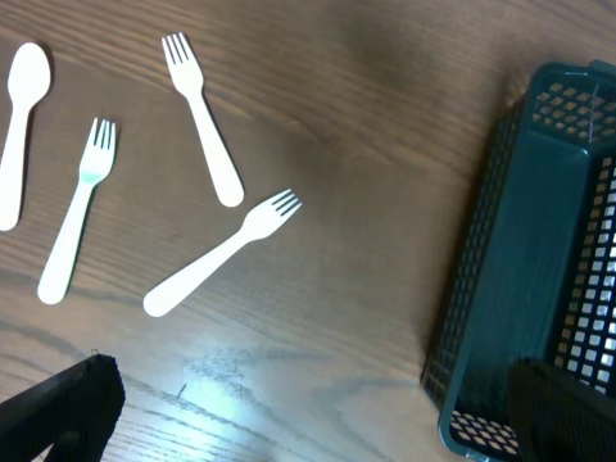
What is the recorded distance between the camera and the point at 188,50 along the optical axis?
1.227ft

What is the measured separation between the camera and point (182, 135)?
37.0 centimetres

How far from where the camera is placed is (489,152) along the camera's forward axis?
37.6cm

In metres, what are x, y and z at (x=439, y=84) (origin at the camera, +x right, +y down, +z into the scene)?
(0.124, -0.139, 0.392)

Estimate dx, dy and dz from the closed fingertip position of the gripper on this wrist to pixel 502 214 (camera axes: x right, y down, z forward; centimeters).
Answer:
(14.5, -4.6, 21.3)

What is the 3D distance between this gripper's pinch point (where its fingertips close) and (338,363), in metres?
0.28

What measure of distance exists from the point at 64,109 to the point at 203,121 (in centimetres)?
12.1

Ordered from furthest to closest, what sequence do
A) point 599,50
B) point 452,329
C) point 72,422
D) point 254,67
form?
1. point 599,50
2. point 254,67
3. point 452,329
4. point 72,422

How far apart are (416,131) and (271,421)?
0.29m

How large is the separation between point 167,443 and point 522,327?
328 mm

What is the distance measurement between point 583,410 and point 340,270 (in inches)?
11.87

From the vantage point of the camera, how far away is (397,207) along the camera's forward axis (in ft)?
1.24

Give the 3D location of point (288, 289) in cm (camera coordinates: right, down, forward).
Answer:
(-1.7, 5.1, 36.6)

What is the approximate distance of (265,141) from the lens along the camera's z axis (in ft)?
1.23

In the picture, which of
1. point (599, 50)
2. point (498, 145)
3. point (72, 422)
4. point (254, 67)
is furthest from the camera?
point (599, 50)

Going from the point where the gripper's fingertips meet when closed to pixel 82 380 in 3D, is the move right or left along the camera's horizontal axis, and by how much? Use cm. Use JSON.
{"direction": "left", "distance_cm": 4.4}

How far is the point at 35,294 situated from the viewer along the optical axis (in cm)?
35.1

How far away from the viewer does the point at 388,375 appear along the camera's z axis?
366 mm

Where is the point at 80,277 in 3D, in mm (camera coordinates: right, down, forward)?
(-194, 40, 354)

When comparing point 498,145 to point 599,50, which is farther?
point 599,50

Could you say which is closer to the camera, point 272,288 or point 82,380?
point 82,380

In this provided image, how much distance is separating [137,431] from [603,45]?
0.56 metres

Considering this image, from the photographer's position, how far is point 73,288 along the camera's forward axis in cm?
35.3

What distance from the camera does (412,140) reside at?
385 millimetres

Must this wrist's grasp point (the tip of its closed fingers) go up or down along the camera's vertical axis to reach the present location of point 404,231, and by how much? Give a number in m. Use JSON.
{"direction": "up", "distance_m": 0.033}

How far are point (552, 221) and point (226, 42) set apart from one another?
0.34 meters

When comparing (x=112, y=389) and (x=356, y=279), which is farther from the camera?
(x=356, y=279)
